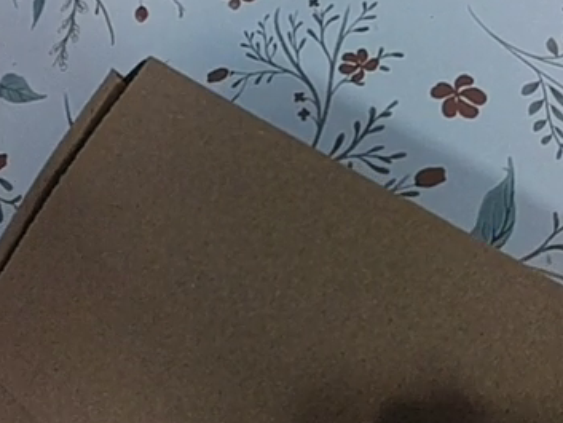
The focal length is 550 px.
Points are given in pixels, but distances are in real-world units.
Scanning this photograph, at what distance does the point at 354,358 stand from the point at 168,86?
0.08 meters

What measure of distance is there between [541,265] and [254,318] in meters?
0.09

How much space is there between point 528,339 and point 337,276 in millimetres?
40

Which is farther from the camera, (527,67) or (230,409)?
(527,67)

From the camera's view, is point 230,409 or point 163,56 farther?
point 163,56

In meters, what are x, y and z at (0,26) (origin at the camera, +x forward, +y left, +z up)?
(0.228, 0.137, 0.083)

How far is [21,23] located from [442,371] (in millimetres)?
230

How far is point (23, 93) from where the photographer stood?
211 millimetres

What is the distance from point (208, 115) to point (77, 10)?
13.4 cm

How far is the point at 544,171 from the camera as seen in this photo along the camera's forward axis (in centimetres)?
15.3

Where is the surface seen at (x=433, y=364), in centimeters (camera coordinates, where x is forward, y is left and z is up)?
(9.9, -2.8, -3.0)

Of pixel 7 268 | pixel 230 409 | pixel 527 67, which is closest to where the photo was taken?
pixel 230 409

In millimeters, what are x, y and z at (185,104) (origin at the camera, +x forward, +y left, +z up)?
(128, 23, 25)

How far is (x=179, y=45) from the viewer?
19.8 cm

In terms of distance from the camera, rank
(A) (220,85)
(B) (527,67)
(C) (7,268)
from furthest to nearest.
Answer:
(A) (220,85) → (B) (527,67) → (C) (7,268)

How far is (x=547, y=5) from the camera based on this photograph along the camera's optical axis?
167 millimetres

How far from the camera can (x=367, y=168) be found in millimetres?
167

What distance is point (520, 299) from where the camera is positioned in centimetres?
9.8

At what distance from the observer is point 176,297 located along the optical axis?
0.11m

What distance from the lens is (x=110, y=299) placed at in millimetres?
116

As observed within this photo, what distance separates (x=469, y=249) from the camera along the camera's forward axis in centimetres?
10.3

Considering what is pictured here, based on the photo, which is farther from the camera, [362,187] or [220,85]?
[220,85]

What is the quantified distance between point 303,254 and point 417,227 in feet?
0.08
